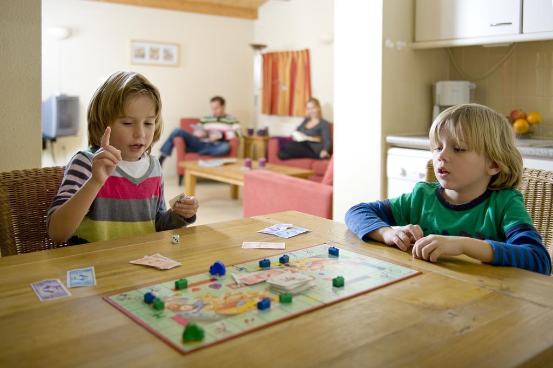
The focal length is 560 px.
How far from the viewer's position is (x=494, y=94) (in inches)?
142

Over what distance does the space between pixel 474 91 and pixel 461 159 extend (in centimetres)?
244

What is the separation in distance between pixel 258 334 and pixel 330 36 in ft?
22.1

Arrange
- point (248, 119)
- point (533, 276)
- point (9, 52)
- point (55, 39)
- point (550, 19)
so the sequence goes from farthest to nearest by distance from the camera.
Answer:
1. point (248, 119)
2. point (55, 39)
3. point (550, 19)
4. point (9, 52)
5. point (533, 276)

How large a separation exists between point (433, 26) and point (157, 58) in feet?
17.6

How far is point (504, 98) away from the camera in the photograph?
3561mm

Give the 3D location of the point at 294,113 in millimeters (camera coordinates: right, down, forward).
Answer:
(257, -996, 7969)

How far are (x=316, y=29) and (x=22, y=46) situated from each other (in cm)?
584

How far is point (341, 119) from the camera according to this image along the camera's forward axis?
382cm

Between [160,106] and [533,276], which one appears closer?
[533,276]

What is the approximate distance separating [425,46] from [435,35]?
3.7 inches

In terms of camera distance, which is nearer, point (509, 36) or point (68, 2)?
point (509, 36)

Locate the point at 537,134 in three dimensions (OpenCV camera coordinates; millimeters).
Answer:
(1566, -299, 3377)

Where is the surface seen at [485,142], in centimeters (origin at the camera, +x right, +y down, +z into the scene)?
(56, -11, 149)

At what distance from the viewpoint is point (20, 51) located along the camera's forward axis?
7.14 ft

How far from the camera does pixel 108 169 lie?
1.38 meters

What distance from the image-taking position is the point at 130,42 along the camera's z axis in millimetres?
7883

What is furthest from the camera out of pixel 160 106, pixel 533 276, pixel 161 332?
pixel 160 106

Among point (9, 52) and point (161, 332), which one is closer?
point (161, 332)

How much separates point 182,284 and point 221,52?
8.01 m

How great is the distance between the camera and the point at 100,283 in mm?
1112

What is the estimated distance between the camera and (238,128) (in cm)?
795

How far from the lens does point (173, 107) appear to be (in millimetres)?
8281
